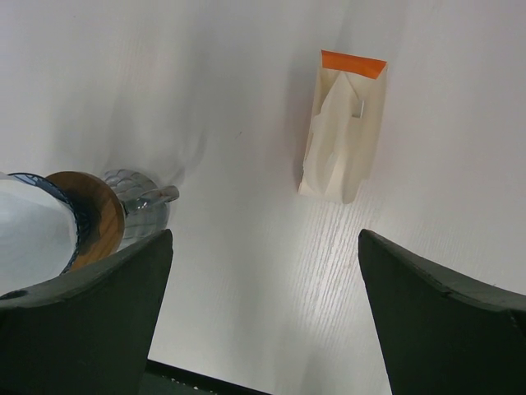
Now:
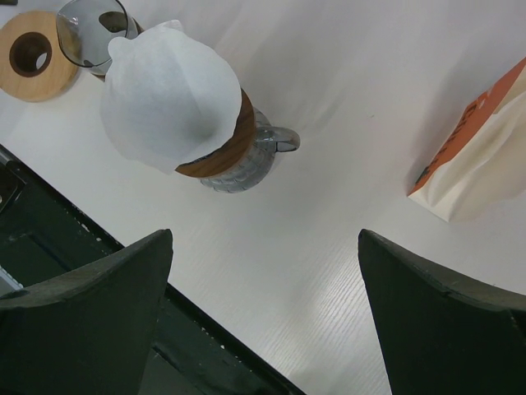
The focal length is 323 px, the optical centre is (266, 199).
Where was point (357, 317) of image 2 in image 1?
[299, 315]
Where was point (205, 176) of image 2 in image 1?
hidden
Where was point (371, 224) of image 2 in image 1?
[277, 230]
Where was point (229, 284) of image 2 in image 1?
[179, 332]
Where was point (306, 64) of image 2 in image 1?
[162, 108]
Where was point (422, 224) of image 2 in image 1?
[321, 212]
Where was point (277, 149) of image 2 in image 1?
[163, 202]
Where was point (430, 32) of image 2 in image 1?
[259, 34]
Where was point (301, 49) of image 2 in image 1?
[151, 96]
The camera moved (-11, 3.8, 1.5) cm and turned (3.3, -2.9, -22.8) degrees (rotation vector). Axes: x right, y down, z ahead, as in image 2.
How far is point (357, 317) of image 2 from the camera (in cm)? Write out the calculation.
Match in image 1: (299, 315)
Lens distortion: small
With the camera's turn undone = (299, 315) rotated by (-3.3, 2.9, 22.8) degrees = (263, 343)
Parallax in x = 263 - 357 = -94 px
Pixels from centre = 263 - 266 = -3 px
Depth = (focal length * move right - pixels from centre * move ahead) / parallax = (323 * (-11) - (-3) * 1.5) / (-94) = (-3553 - (-4.5)) / (-94) = -3548.5 / (-94) = 37.8 cm
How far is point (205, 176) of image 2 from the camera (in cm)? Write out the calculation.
Match in image 1: hidden, so can't triangulate
Depth by eye ~ 29.4 cm
